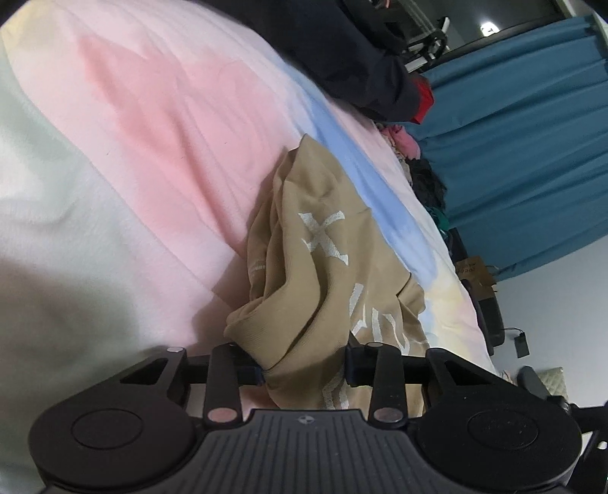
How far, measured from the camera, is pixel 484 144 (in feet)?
4.754

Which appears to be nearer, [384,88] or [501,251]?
[384,88]

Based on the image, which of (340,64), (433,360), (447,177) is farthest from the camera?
(447,177)

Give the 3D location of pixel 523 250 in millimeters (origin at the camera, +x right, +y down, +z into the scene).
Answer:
(1719, -88, 1742)

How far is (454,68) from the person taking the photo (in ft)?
4.068

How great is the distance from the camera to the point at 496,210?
5.416 ft

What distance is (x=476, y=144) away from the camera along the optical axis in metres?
1.469

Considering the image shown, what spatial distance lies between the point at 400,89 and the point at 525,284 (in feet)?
6.810

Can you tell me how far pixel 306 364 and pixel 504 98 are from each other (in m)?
1.995

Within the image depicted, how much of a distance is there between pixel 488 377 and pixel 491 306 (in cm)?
214.9

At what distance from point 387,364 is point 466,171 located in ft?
6.367

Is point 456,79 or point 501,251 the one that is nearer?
point 456,79

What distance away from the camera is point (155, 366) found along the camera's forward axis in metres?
0.083

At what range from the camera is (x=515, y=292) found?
1799 millimetres

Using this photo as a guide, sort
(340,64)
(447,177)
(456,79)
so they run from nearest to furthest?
(340,64) → (456,79) → (447,177)

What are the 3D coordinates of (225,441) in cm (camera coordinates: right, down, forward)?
(-1.7, 3.8, 4.9)

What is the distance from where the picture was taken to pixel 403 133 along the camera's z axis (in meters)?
1.411

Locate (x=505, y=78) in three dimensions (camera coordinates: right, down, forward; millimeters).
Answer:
(1252, -1155, 1141)

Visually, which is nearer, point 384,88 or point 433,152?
point 384,88

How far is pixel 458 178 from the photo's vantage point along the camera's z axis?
5.370 feet

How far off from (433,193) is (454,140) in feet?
1.499

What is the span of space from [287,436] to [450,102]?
1.897m

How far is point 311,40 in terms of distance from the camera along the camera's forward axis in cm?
35.7
